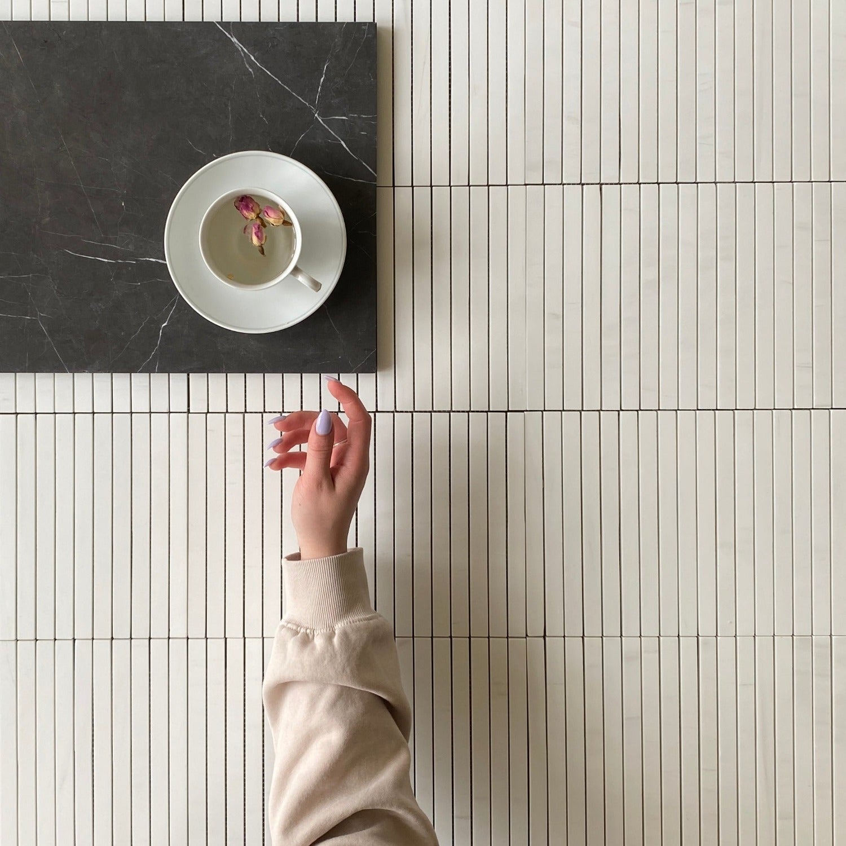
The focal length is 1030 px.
The true width of the white ceramic teacup is 84 mm.
The ribbed cuff is roughly 65 mm across.
A straight line from the white saucer at pixel (282,292) to the ribbed cuff at pixel (326,590) would be 246 mm long.
